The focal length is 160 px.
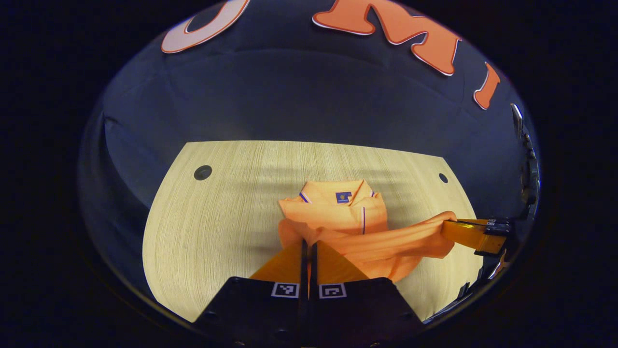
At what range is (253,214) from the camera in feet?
1.028

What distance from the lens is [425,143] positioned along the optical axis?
437 millimetres

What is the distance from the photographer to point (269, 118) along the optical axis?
373 mm

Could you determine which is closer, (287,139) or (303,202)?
(303,202)

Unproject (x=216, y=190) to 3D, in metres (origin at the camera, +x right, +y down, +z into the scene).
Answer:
(-0.234, 0.036, 0.339)

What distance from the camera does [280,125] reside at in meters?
0.403

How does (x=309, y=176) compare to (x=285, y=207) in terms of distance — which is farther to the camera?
(x=309, y=176)

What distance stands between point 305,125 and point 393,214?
0.363 meters

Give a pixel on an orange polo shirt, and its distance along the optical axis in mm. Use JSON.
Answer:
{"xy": [338, 213], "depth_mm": 327}

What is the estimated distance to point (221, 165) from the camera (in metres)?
0.397

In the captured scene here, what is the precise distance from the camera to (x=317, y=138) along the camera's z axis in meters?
0.458

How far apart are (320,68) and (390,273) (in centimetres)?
47.9

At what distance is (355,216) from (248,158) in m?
0.341

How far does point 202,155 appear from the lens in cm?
41.1

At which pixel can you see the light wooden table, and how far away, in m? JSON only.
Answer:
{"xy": [217, 213], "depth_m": 0.300}

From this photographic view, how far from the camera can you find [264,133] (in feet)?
1.406

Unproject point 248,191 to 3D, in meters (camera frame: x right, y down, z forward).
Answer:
(-0.145, 0.036, 0.353)

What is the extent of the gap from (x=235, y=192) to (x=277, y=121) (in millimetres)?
238

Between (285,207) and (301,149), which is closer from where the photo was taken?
(285,207)
